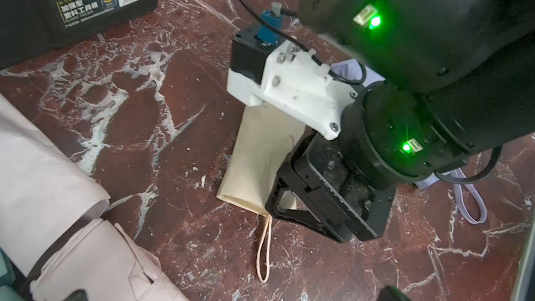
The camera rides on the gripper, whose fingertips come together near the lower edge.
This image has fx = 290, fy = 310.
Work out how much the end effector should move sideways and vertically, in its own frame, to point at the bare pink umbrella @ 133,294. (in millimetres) Left by 71 millimetres, then down by 100 millimetres
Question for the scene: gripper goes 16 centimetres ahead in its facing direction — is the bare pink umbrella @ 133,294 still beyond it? No
